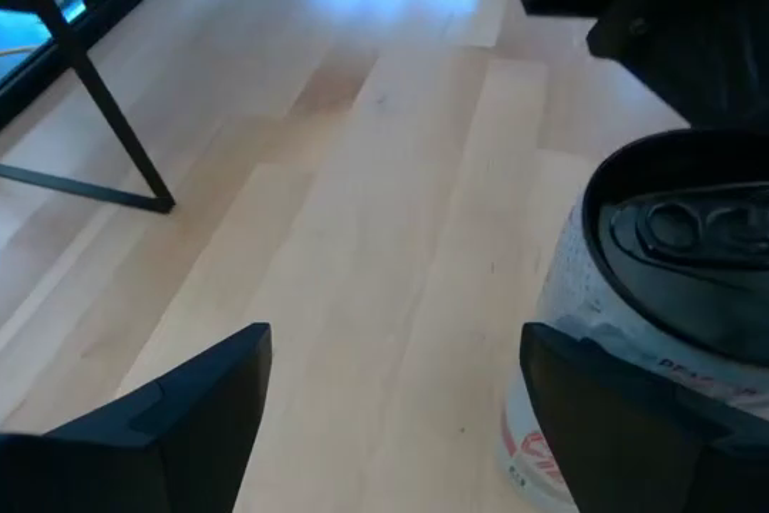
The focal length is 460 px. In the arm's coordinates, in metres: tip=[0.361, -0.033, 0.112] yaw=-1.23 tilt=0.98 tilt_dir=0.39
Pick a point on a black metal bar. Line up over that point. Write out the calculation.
Black metal bar: at (84, 190)
Spot straight below the gripper: (397, 462)
Offset right in the image ~ -0.213 m
Offset up in the image ~ 0.187 m
Image right, in the arm's axes = (cos(yaw), sin(yaw)) = (cos(-1.23), sin(-1.23)) = (0.334, -0.942)
Image up, in the arm's axes = (-sin(yaw), cos(yaw)) = (0.942, 0.334)
Move = offset right * image right + offset up * image up = -0.213 * (0.334, -0.942) + 0.187 * (0.942, 0.334) = (0.105, 0.263) m
New position = tip + move = (0.361, -0.033) + (0.105, 0.263) = (0.466, 0.230) m
Distance to move = sqrt(0.105**2 + 0.263**2) = 0.283 m
Already lined up (within 0.02 m)? 0.283 >= 0.02, so no
